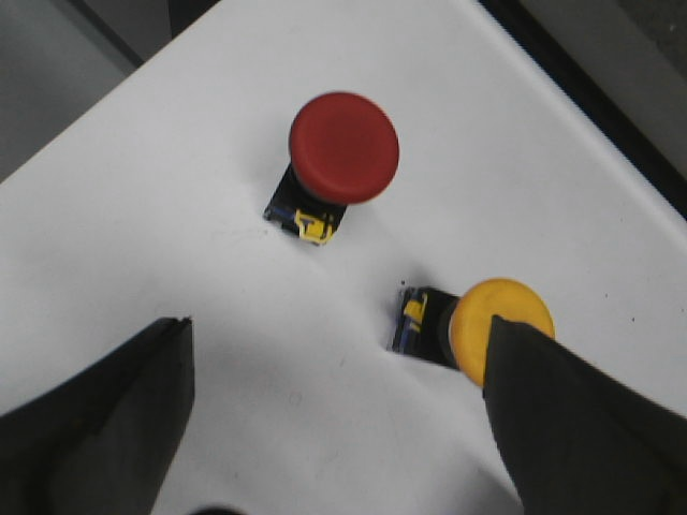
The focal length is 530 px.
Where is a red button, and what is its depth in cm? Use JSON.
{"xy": [341, 140], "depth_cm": 17.5}
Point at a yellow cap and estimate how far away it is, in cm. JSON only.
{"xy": [509, 299], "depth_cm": 18.2}
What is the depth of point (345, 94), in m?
0.179
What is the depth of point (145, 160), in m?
0.232
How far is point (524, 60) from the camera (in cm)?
29.1
